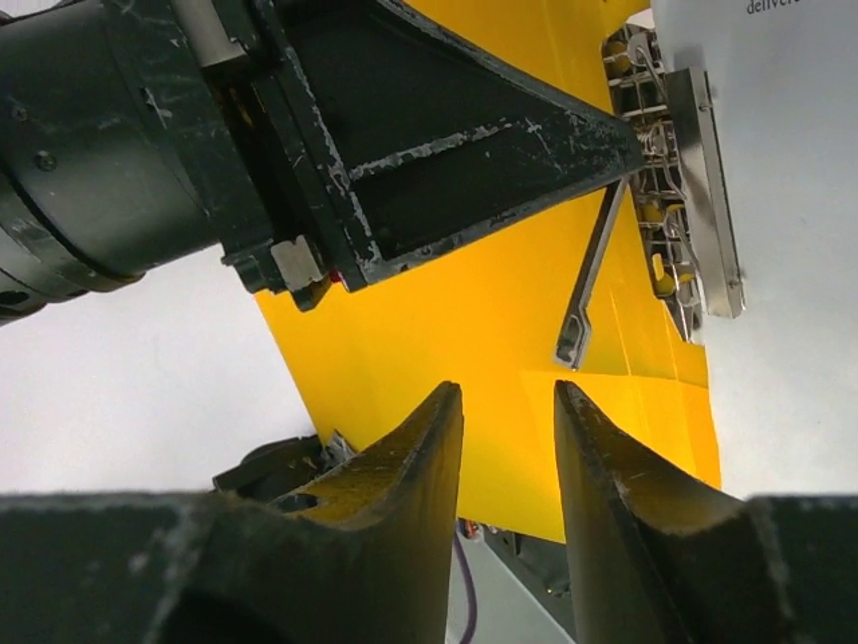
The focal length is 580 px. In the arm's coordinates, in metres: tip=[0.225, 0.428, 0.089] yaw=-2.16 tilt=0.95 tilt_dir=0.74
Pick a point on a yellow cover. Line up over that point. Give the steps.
Yellow cover: at (456, 322)
Where the gripper would land: (696, 289)
Offset right in the image ≈ -0.119 m
Offset up in the image ≈ -0.082 m
Image right, in the arm's axes = (cos(yaw), sin(yaw)) = (cos(-2.16), sin(-2.16)) = (-0.556, -0.831)
Image up, in the arm's axes = (-sin(yaw), cos(yaw)) = (0.831, -0.556)
Move = offset right × image right + offset up × image up = -0.119 × (-0.556, -0.831) + (-0.082) × (0.831, -0.556) = (-0.002, 0.144) m
New position = tip + move = (0.225, 0.428) + (-0.002, 0.144) = (0.223, 0.572) m
Length of the move = √((-0.002)² + 0.144²) = 0.144 m
Lined up to begin with (within 0.02 m)? 0.144 ≥ 0.02, so no
